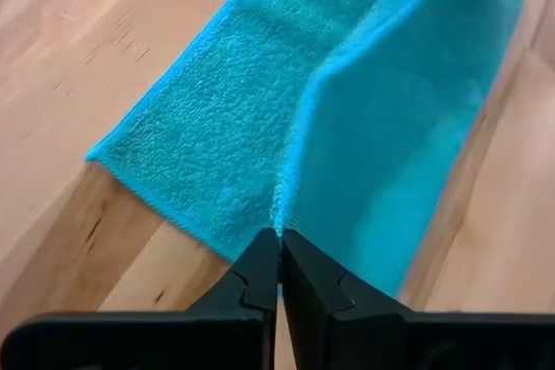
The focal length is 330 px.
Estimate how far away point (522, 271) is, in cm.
20.6
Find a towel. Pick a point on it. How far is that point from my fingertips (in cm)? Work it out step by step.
Where the fingertips would meet: at (284, 246), depth ~ 11.0 cm
Towel: at (297, 127), depth ~ 18.1 cm
Forward = object depth - fingertip depth = 18.1 - 11.0 = 7.1 cm
Right of the fingertips ~ 1.4 cm
Down from the fingertips ~ -5.2 cm
Straight-line distance = sqrt(forward**2 + right**2 + down**2) = sqrt(7.1**2 + 1.4**2 + (-5.2)**2) = 8.9 cm
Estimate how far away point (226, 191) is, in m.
0.17
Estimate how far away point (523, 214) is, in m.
0.21
